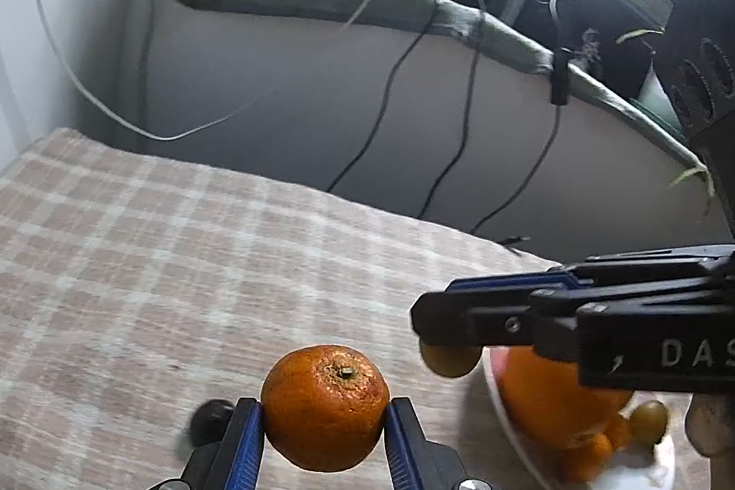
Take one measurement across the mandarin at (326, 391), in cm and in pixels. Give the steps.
Actual size ≈ 3.7 cm
Opposite edges: (307, 470), (338, 345)
Size in pixels = √((338 - 307)² + (470 - 345)²) = 129 px
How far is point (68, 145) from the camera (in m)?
0.298
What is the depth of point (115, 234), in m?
0.253
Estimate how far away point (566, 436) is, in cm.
17.7
